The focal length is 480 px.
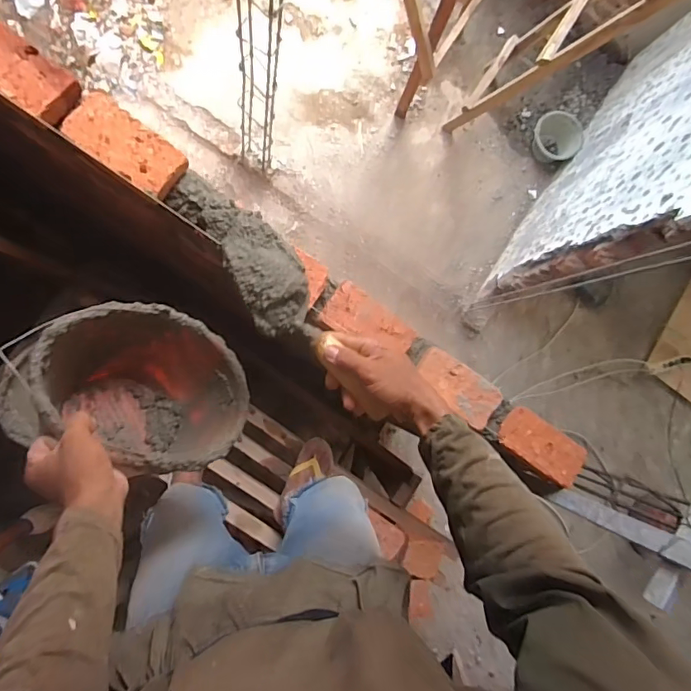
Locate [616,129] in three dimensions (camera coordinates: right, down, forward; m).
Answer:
(1.210, -0.966, 2.143)

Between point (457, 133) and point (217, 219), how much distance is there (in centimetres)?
199.7

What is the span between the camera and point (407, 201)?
2.514m

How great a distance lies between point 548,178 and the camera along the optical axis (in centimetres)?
254.2

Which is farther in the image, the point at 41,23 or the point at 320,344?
the point at 41,23

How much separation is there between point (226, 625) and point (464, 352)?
7.352 ft

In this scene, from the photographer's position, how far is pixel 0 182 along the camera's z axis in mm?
1635

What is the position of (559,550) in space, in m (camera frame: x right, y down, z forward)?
(0.195, 0.188, 0.438)

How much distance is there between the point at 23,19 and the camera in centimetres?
216.8

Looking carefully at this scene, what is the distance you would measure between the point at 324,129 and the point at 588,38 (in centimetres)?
119.9

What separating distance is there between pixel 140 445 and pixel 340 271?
6.099 feet

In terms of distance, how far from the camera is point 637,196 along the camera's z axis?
65.33 inches

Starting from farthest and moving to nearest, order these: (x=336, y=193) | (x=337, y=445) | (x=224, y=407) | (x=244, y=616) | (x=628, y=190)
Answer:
(x=336, y=193), (x=337, y=445), (x=628, y=190), (x=224, y=407), (x=244, y=616)

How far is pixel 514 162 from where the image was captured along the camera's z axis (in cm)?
254.7

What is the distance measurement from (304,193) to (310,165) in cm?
13.9

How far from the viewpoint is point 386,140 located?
2.474m

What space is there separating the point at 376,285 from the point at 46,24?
6.355ft

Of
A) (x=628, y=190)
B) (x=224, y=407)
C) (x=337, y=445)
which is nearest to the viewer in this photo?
(x=224, y=407)

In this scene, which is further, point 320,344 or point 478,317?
point 478,317

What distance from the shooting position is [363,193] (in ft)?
8.145

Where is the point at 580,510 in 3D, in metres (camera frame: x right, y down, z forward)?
(0.488, 0.342, 0.995)

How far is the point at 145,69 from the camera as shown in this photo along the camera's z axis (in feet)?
7.378

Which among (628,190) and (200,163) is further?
(200,163)
